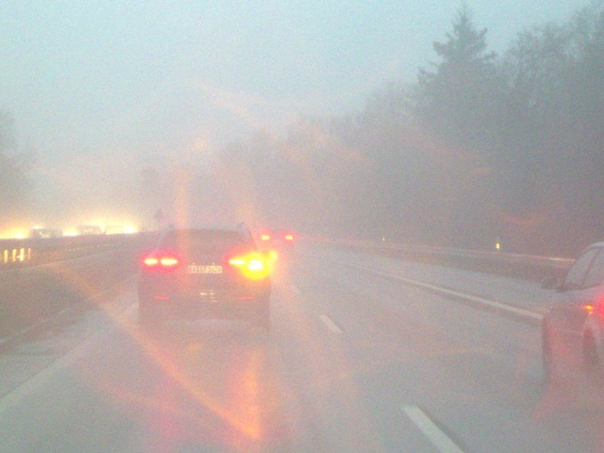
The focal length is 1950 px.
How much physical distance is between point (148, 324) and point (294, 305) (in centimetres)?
194

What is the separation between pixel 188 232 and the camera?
25.9 metres

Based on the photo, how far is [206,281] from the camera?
25830mm

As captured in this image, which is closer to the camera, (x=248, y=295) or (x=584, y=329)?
(x=584, y=329)

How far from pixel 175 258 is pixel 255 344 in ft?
5.10

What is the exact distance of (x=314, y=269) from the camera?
2587cm

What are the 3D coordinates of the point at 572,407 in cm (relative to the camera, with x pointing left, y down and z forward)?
(-228, 150, 1641)

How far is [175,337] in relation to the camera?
85.0 ft

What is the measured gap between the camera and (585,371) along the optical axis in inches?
638

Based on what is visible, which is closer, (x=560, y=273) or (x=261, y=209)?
(x=560, y=273)

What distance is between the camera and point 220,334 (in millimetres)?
25855

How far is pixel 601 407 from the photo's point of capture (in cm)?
1628

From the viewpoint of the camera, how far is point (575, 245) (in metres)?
16.4

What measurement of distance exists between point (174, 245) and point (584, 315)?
1051 cm

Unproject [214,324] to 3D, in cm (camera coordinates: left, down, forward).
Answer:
(116, 129, 2595)

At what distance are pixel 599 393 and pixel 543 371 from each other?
0.51 m

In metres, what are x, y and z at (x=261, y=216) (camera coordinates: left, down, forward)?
(0.53, -0.13, 25.86)

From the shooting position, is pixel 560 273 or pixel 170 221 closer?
pixel 560 273

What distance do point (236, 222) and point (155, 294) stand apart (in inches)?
56.4

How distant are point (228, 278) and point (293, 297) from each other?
2.98 feet

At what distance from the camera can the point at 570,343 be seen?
16384 millimetres
